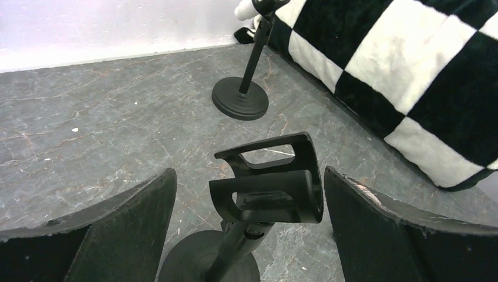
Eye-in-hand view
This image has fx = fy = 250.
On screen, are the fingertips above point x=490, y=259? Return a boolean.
True.
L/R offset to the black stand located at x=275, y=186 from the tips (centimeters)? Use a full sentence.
Compared with the fingertips, the black stand located at x=275, y=186 sits off to the side by 1.2cm to the right.
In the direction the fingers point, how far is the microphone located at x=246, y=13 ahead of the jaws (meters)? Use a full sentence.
For the fingertips to be even with the microphone located at x=246, y=13, the arm must advance 0.336m.
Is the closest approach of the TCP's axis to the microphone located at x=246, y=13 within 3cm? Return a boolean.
False
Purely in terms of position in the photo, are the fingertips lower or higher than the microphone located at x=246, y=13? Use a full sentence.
In the photo, the fingertips appear lower than the microphone located at x=246, y=13.
